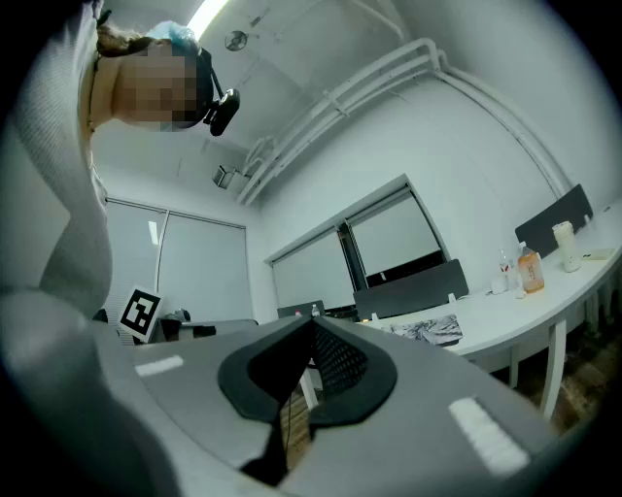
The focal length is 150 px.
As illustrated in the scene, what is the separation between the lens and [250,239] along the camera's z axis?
2.19 metres

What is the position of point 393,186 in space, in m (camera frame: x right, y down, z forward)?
(0.695, -0.525, 1.160)

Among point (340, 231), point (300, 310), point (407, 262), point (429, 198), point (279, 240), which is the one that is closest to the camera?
point (429, 198)

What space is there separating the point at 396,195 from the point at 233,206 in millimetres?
2312

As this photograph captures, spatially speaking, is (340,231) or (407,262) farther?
(340,231)

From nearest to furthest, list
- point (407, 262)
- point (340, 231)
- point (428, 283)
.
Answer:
point (428, 283)
point (407, 262)
point (340, 231)

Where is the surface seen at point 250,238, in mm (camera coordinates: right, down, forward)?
(-1012, -120, 2196)

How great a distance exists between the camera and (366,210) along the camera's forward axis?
54.81 inches

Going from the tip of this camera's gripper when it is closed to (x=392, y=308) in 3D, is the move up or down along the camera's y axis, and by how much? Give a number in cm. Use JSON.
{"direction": "down", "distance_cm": 38.7}

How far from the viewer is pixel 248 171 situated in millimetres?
2069

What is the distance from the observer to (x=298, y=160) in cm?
199.2

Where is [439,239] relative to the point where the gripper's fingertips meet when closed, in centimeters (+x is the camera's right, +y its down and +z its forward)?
(95.3, -10.3, 80.6)

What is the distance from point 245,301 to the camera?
70.77 inches

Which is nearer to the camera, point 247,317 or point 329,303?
point 329,303

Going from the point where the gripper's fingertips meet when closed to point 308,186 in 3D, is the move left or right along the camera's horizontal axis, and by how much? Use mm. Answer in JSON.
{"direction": "left", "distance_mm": 69}

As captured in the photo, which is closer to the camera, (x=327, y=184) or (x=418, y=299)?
(x=418, y=299)

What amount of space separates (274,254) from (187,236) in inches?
48.42

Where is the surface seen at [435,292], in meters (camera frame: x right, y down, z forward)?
(0.760, 0.294, 0.744)

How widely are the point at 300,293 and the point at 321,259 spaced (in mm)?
528

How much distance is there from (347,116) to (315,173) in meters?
0.77

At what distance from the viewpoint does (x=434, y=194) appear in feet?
2.82

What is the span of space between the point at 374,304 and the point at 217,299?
1.77m

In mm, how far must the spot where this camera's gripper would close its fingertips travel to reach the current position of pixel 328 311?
1556

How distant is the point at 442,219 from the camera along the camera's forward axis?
2.672 feet

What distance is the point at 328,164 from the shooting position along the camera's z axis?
159.5 centimetres

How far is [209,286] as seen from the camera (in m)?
1.57

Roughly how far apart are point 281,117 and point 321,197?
1.57m
